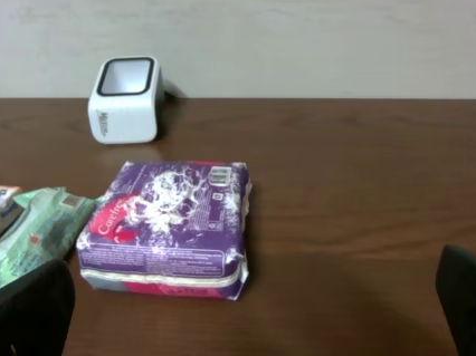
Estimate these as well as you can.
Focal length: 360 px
Quick check: is the teal packet left or right of the hand in the frame? left
Without moving the white scanner, would the gripper need to be moved left to get in line with it? yep
In the picture, does the path from the teal packet to the white scanner go down or up? up
Is a 300 mm forward movement of the gripper going to undershoot the white scanner with the fingertips? yep
With the camera as the reference point, is the white scanner closer or farther than the teal packet? farther
